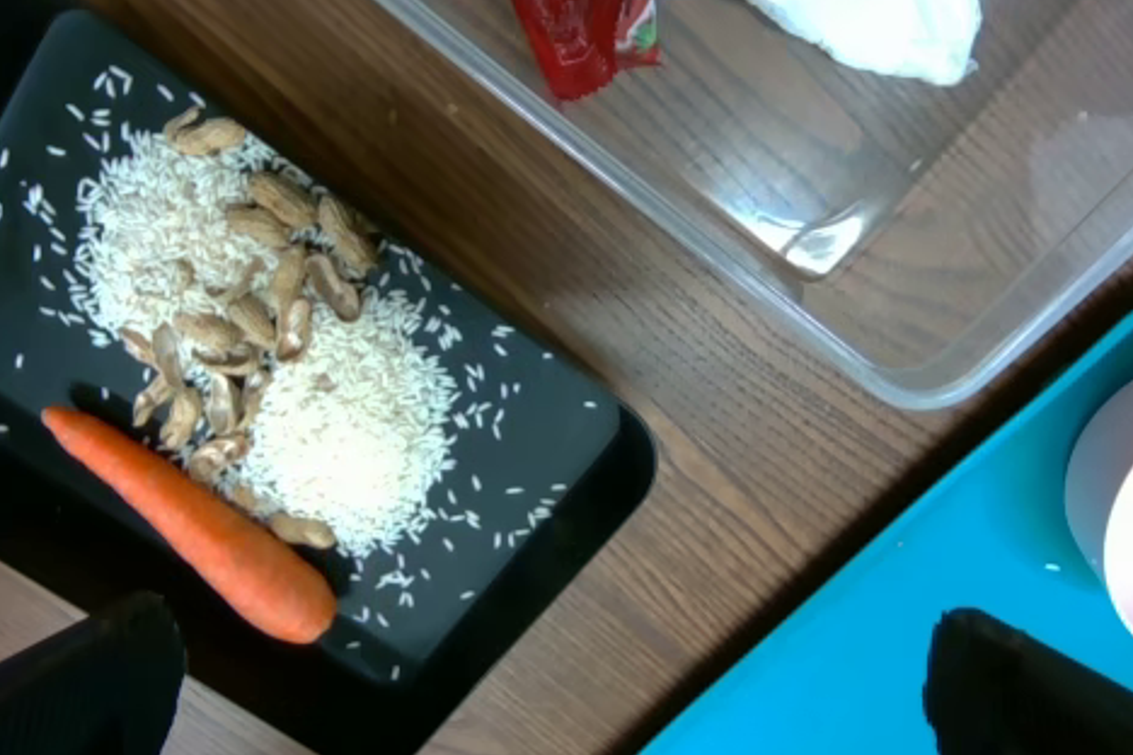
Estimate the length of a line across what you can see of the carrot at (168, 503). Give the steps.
Actual size ≈ 13.4 cm
Edge pixels: (52, 408), (324, 630)
Size in the image = √((324 - 52)² + (630 - 408)²) = 351 px
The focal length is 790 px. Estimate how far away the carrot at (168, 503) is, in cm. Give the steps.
Distance = focal length · actual size / size in the image = 790 · 13.4 / 351 = 30.2 cm
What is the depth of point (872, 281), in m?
0.29
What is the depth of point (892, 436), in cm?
30.5
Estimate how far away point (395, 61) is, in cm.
27.0
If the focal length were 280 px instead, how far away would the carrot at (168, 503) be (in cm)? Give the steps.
Distance = focal length · actual size / size in the image = 280 · 13.4 / 351 = 10.7 cm
